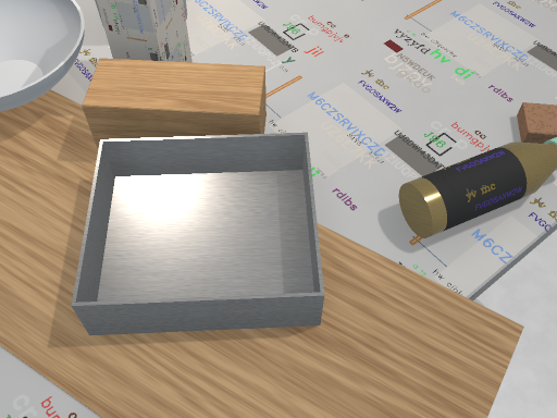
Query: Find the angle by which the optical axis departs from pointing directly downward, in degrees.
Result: 36°
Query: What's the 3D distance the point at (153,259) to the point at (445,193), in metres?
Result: 0.261 m
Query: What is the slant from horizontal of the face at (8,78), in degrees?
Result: 0°
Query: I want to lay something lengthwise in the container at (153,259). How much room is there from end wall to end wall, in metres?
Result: 0.184 m
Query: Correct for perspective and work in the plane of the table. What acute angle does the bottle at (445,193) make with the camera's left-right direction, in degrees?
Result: 25°
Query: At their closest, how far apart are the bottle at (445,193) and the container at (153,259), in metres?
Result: 0.082 m
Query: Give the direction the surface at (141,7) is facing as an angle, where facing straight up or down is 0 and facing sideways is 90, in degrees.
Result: 90°
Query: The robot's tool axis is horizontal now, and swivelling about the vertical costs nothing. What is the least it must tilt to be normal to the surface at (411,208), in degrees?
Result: 0°
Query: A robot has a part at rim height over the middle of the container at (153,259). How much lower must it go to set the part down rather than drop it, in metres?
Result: 0.050 m
